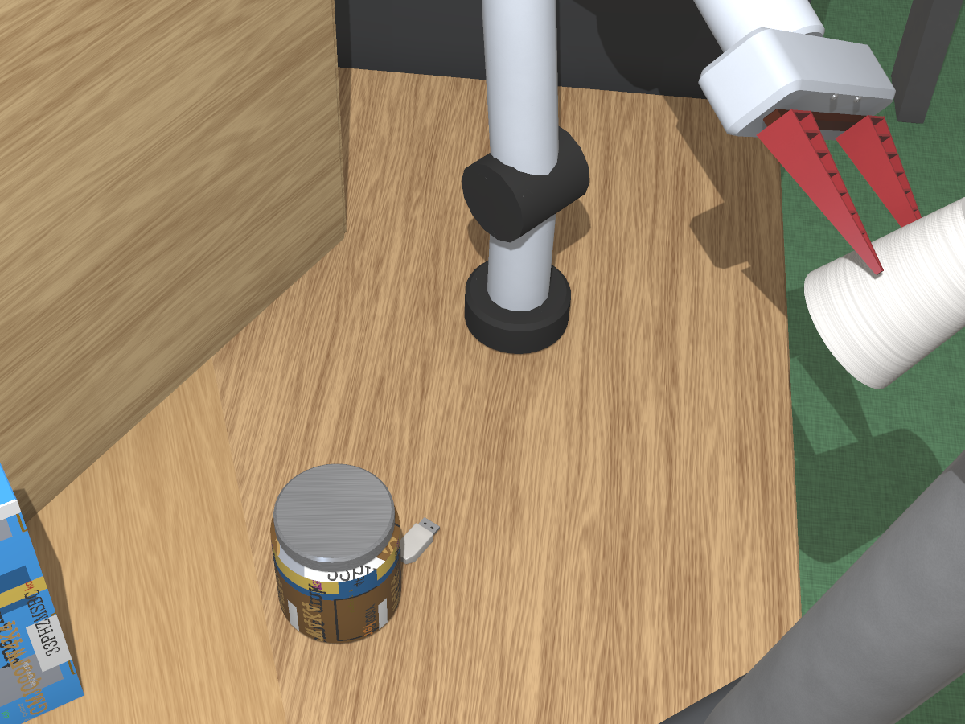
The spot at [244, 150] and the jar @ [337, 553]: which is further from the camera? the spot at [244, 150]
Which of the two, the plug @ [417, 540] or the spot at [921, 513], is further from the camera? The plug @ [417, 540] is farther.
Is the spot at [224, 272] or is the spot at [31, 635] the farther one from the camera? Probably the spot at [224, 272].
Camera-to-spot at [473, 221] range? Looks like 1.320m.
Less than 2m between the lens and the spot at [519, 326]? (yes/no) yes
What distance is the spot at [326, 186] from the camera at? Roughly 1.236m from the viewpoint.
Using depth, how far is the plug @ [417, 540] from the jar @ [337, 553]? It's about 0.128m.
